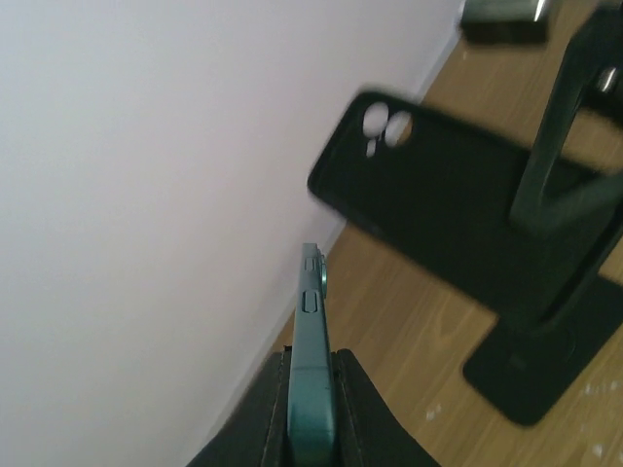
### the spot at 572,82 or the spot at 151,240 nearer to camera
The spot at 572,82 is nearer.

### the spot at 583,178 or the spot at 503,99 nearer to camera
The spot at 583,178 is nearer.

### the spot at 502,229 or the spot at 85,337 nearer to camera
The spot at 502,229 is nearer.

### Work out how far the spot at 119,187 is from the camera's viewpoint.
Somewhere near 43.0 centimetres.

